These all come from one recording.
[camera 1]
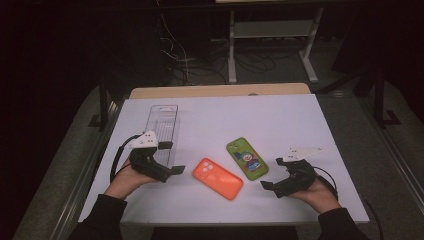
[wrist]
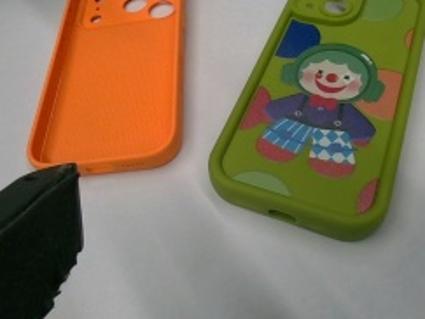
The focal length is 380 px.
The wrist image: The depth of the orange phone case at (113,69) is 22.2 centimetres.
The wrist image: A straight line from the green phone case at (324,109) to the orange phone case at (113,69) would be 12.4 centimetres long.
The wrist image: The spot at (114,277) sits 15.8 centimetres from the camera.
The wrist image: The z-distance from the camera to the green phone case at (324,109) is 17.1 centimetres.
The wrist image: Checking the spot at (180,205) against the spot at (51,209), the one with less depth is the spot at (51,209).
